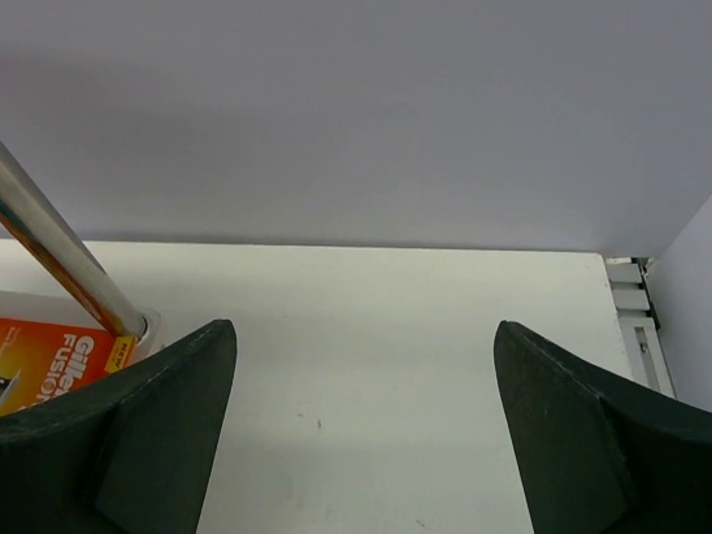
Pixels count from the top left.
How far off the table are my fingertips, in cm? 27.7
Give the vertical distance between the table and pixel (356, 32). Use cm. 22.7
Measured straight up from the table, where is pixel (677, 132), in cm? 15.3
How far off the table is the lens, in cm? 41.2
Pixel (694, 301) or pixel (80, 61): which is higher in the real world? pixel (80, 61)
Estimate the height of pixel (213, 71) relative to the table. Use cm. 19.8
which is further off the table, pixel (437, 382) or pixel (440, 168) pixel (440, 168)
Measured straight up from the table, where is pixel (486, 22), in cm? 23.5
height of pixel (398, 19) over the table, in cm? 23.6
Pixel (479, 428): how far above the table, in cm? 0.0
